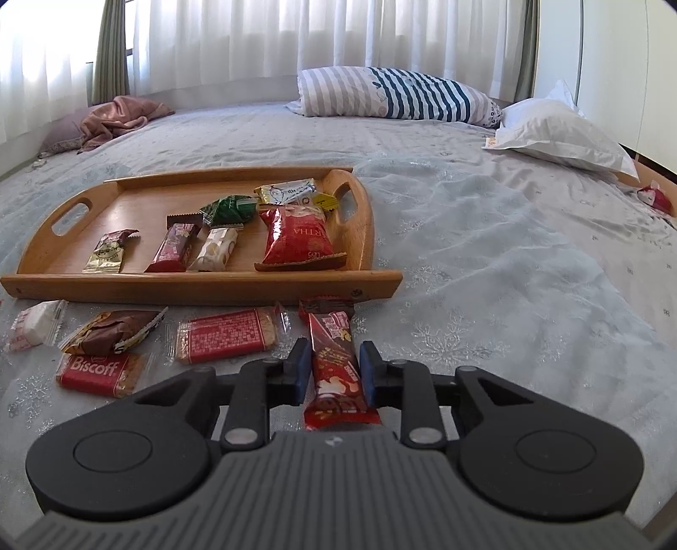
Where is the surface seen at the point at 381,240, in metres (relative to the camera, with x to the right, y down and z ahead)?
(0.041, -0.027, 0.283)

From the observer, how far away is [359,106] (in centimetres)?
104.5

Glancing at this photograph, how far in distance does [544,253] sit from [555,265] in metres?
0.02

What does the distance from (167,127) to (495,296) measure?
3.822 feet

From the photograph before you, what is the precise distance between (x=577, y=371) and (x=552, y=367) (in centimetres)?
2.2

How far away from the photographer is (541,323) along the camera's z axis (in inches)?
7.96

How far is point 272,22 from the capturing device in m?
1.20

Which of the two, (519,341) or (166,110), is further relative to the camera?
(166,110)

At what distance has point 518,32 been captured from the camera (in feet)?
3.89

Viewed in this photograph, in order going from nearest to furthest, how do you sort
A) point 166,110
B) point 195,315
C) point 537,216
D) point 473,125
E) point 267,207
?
point 195,315 < point 267,207 < point 537,216 < point 473,125 < point 166,110

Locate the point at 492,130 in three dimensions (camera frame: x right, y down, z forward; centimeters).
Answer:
(65.3, -58.4, 111.1)

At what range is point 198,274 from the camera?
0.20 metres

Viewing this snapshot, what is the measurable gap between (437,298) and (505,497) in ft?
0.61

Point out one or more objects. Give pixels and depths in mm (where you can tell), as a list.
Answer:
- wooden tray (191,288): 197 mm
- small red packet (656,197)
- long red snack bar (332,339): 148 mm
- brown packet (114,332): 150 mm
- Biscoff packet (97,372): 140 mm
- red cracker packet (229,339): 178 mm

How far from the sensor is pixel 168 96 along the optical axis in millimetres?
1361

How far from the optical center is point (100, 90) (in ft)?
3.52

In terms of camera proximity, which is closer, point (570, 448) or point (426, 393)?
point (570, 448)

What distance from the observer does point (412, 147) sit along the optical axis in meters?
0.68
